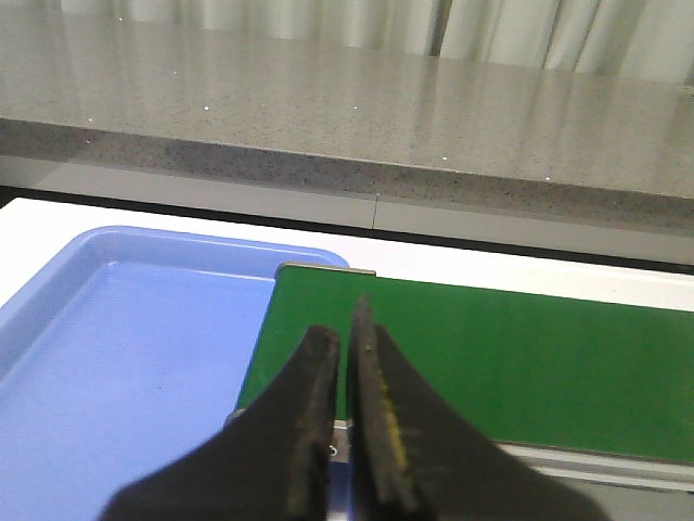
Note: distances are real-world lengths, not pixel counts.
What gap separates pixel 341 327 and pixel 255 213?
278 mm

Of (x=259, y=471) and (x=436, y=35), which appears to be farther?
(x=436, y=35)

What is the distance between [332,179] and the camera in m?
0.58

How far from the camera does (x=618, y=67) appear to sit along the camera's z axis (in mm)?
1095

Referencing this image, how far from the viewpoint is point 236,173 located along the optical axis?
585 mm

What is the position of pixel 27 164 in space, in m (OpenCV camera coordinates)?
(-0.358, -0.080, 0.599)

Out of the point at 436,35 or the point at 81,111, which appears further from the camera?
the point at 436,35

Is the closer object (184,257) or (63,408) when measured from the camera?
(63,408)

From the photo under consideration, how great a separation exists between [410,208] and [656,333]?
27.4 cm

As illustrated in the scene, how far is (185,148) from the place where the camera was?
0.57 metres

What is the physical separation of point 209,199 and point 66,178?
16.2cm

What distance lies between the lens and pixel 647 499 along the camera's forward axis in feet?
1.03

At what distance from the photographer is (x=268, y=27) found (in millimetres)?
1072

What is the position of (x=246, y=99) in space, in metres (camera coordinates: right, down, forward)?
(-0.136, -0.183, 0.714)

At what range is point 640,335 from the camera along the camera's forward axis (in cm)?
38.9

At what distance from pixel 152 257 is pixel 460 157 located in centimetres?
34.6

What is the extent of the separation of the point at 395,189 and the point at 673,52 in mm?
825

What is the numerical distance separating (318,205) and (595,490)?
1.268ft

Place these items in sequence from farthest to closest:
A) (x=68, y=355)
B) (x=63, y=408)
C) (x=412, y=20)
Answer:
(x=412, y=20) > (x=68, y=355) > (x=63, y=408)

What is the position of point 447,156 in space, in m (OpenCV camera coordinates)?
(0.112, -0.090, 0.600)

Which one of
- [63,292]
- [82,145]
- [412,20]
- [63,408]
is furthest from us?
[412,20]

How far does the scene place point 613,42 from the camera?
3.484ft

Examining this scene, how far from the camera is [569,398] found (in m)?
0.33
